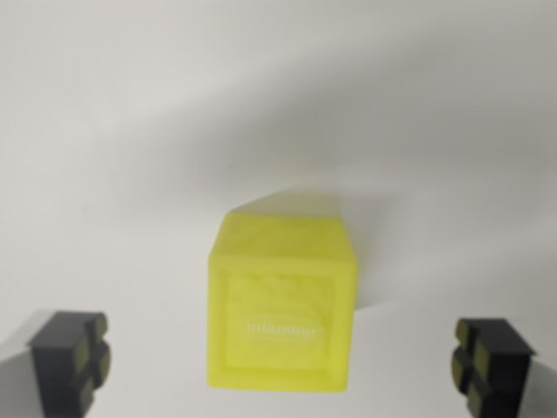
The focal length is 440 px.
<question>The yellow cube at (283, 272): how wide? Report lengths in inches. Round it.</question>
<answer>2</answer>
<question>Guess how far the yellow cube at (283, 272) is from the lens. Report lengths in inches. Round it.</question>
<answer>6</answer>
